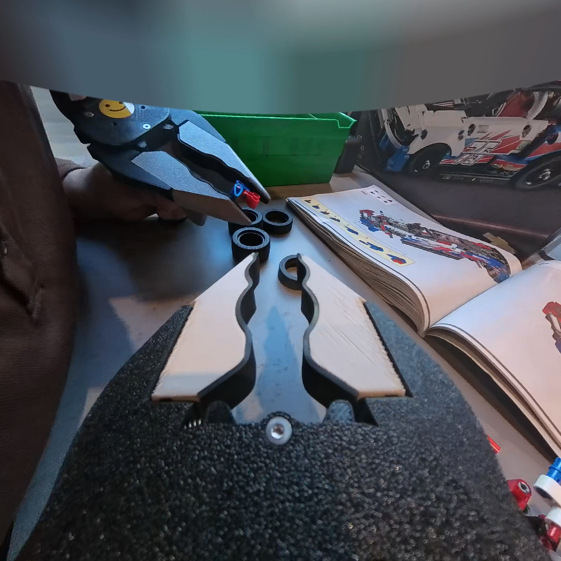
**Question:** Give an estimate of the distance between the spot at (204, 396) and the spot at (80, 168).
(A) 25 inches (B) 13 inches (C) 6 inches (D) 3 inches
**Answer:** (B)

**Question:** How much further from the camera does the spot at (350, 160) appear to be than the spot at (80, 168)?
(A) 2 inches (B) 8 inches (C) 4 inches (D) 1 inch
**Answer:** (B)

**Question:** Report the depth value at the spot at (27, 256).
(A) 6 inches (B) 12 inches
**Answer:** (A)

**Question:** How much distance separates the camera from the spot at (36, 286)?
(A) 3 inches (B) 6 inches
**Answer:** (B)

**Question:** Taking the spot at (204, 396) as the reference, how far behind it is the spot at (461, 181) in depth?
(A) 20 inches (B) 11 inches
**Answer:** (B)

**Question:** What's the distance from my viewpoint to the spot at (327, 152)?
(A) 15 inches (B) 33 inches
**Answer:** (A)

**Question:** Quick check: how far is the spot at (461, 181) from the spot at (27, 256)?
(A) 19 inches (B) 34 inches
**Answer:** (A)

